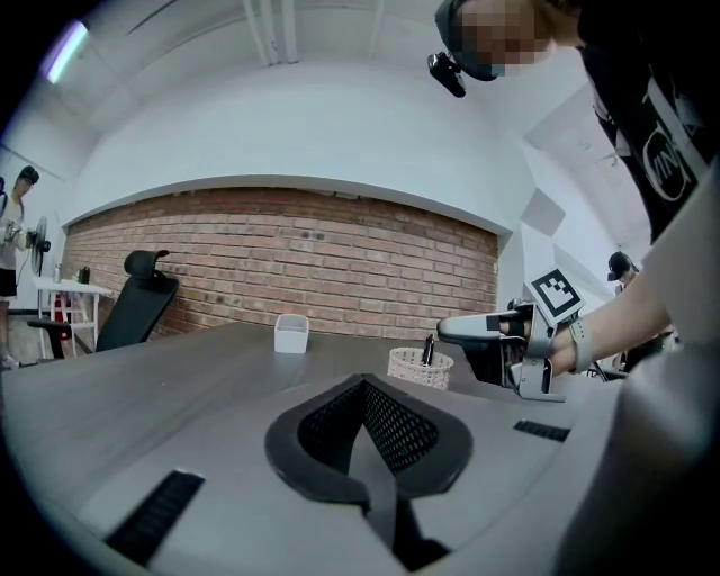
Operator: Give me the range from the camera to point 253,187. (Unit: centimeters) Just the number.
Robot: 75.2
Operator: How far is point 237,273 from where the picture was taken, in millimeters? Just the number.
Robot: 723
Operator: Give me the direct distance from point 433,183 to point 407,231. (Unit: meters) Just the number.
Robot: 0.277
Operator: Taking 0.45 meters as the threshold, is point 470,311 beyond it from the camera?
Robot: yep
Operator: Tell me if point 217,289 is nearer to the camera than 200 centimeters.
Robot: yep
